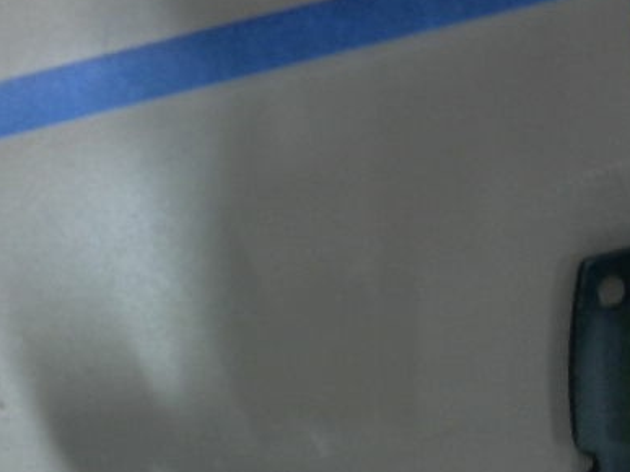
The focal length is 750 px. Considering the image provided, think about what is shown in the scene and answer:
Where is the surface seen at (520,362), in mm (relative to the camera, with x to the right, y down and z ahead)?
(44, 27, 160)

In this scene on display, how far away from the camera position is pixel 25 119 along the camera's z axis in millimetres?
147

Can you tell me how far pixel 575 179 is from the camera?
155 mm

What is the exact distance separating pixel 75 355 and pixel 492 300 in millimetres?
87

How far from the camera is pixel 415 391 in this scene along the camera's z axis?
0.523ft

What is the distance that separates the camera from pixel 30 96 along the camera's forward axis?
146 millimetres

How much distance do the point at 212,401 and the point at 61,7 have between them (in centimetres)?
8.2

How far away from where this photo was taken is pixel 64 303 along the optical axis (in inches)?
5.99

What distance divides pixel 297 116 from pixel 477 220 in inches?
1.66

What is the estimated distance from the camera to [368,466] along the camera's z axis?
6.35 inches

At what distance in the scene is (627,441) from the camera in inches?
6.19

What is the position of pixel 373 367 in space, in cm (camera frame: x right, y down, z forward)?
(1.2, 2.8, 15.8)

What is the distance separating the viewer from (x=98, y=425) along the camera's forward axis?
156mm

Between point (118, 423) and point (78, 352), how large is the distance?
0.68 inches

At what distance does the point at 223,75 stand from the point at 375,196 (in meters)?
0.04

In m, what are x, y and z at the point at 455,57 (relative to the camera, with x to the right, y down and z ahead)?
(0.027, -0.035, 0.150)

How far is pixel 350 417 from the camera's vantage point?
159 mm

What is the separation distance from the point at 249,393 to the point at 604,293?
3.02 inches
